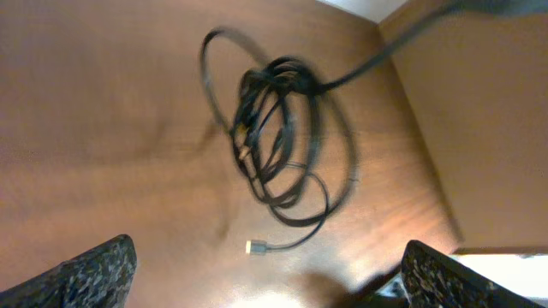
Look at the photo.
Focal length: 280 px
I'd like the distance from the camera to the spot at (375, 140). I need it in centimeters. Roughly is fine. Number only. 75
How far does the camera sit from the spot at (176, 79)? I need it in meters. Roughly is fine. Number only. 0.44
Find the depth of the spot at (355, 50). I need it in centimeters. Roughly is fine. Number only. 85
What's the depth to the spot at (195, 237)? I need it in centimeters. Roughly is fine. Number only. 38
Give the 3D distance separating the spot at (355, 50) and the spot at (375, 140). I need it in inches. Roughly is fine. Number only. 12
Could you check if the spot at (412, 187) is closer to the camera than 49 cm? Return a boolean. False
